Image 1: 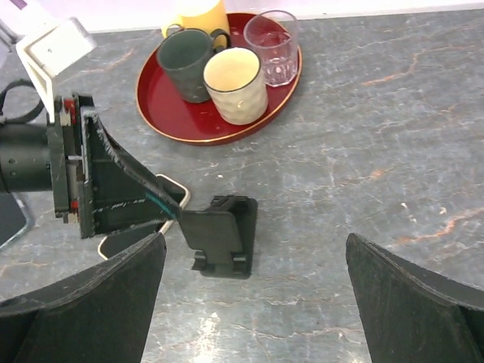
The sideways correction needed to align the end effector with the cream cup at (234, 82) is 0.03 metres to the left.
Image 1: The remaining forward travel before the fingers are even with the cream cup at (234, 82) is 0.34 metres.
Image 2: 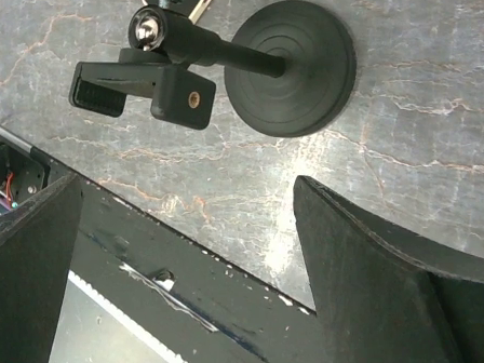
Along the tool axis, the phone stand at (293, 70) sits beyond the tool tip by 0.17 metres.
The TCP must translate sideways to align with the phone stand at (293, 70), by 0.08 metres to the right.
